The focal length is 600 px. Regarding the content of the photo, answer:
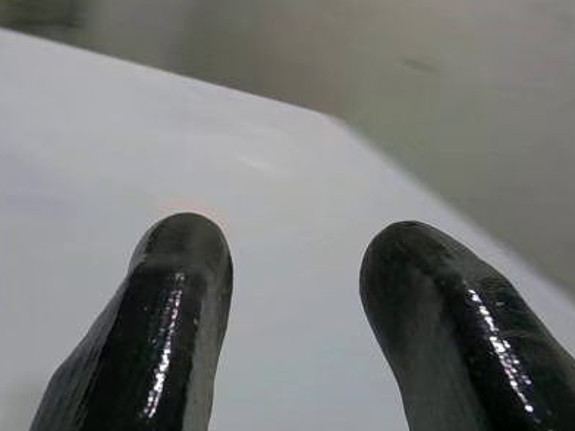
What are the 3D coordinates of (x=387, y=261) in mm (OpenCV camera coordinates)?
(16, 7, 95)

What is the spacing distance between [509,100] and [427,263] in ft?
3.07

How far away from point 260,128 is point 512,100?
1.457 feet

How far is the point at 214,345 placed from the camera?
0.261ft

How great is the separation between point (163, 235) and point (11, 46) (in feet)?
2.29

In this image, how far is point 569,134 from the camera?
87.8cm

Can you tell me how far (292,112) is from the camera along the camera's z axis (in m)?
0.83

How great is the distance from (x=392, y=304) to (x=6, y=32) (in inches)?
28.57

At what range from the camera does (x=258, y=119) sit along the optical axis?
751 mm

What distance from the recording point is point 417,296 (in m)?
0.08

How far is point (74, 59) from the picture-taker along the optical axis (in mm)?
684

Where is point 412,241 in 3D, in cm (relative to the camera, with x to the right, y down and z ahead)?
(1.9, 0.4, 9.2)

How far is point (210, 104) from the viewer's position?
2.382 ft

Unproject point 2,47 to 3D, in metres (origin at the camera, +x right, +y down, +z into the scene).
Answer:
(-0.336, -0.198, 0.674)

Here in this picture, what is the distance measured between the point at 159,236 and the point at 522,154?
0.92m

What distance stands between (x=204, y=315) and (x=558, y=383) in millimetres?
40

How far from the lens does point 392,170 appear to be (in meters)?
0.78

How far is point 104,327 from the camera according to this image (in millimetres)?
68
